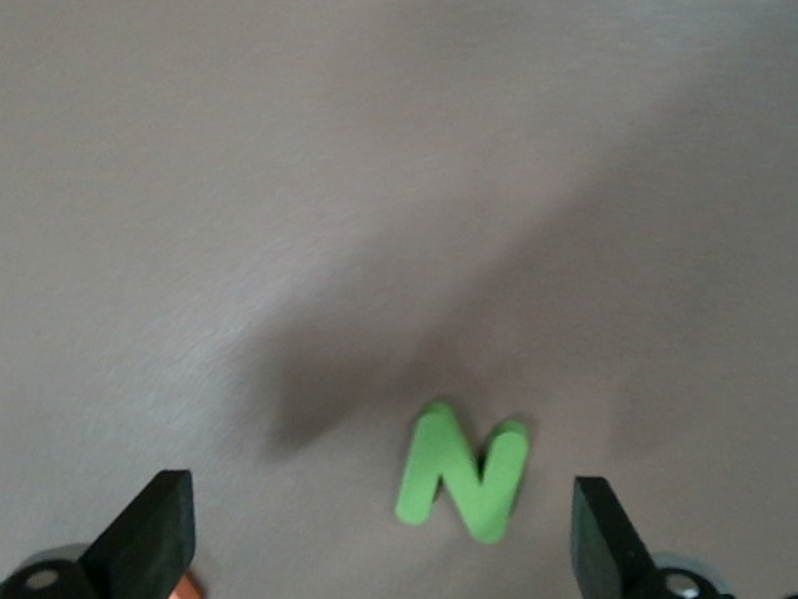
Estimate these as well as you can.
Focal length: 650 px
To center the green letter on the tool axis, the gripper moves 14 mm right and 10 mm up.
The camera sees the green letter at a depth of 171 mm.
